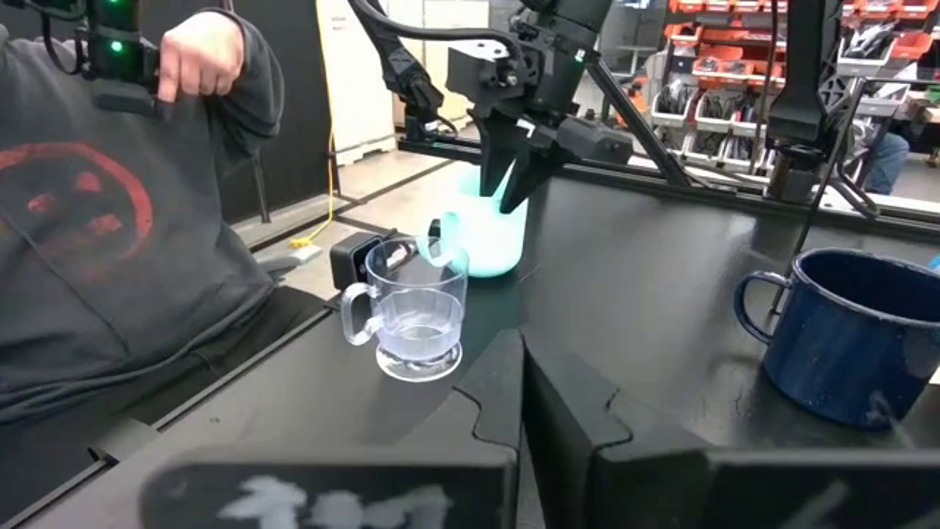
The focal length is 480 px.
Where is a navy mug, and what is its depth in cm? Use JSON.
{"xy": [854, 343], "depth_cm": 29.4}
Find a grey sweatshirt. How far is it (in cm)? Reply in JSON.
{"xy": [132, 276], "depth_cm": 62.7}
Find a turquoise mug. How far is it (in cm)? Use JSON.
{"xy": [485, 232], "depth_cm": 44.3}
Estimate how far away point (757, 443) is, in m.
0.306
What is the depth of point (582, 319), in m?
0.421
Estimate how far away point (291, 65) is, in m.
2.501
